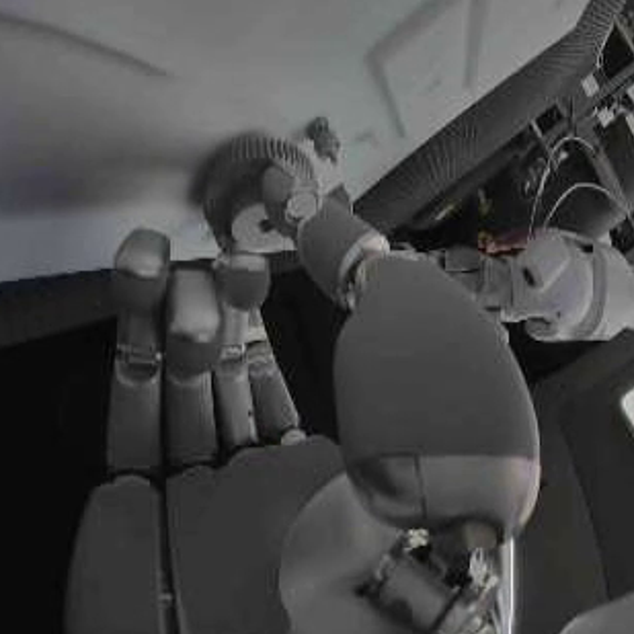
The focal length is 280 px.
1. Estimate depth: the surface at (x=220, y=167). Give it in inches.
4.4 inches
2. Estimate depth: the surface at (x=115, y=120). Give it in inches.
2.5 inches
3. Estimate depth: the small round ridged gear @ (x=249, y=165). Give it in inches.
4.4 inches
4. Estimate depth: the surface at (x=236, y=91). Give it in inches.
3.4 inches
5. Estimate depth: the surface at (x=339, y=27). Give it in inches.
3.2 inches
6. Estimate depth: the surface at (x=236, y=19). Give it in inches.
2.1 inches
